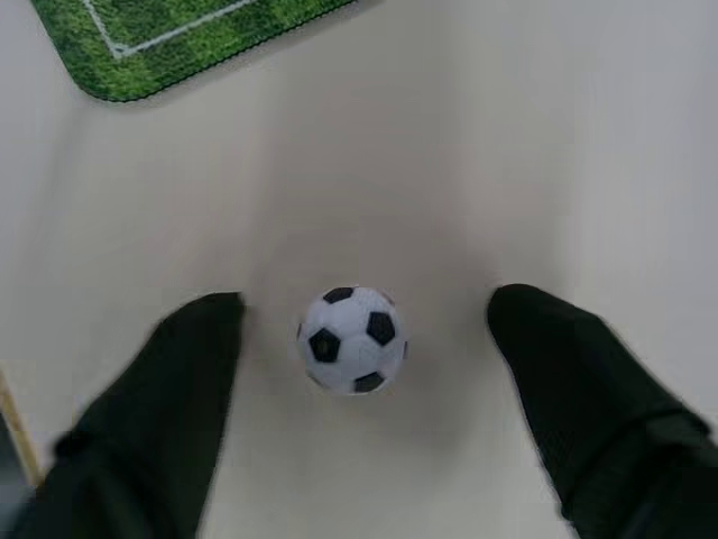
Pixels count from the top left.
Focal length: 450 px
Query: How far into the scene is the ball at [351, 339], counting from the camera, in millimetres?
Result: 87
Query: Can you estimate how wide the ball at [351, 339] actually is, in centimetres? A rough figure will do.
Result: 2
